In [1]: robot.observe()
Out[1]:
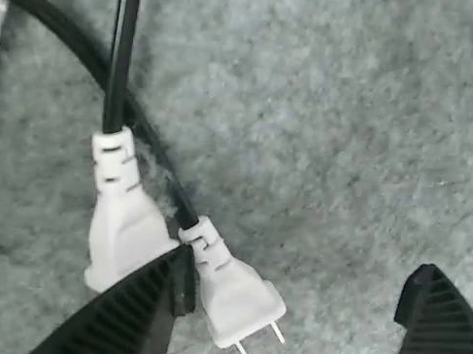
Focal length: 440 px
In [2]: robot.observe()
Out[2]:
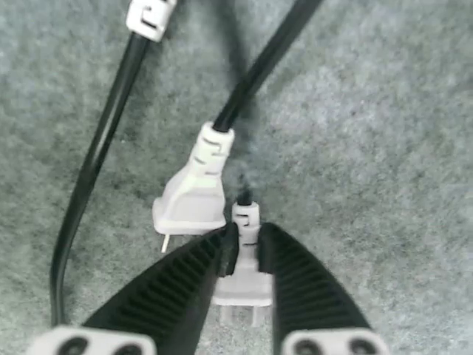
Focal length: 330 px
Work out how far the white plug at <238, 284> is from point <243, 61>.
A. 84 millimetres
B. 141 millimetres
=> A
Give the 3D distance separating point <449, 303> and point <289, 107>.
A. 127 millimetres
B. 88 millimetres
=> A
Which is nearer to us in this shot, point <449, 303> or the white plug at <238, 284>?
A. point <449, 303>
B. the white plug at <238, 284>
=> B
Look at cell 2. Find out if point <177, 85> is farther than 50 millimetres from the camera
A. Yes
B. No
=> A
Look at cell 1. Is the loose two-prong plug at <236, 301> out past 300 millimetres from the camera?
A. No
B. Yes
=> A
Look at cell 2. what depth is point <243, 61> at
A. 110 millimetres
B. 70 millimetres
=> A
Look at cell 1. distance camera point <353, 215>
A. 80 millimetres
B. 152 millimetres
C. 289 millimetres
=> B
